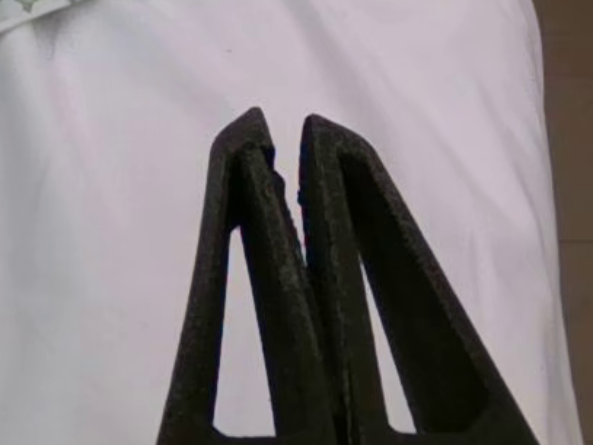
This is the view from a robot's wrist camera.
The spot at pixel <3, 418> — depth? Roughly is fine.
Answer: 0.27 m
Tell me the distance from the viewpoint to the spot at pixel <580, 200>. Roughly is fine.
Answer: 0.98 m
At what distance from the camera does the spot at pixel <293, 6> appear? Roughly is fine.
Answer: 0.34 m
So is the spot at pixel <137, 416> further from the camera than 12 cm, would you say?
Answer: yes
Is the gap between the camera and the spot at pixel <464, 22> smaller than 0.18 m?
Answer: no
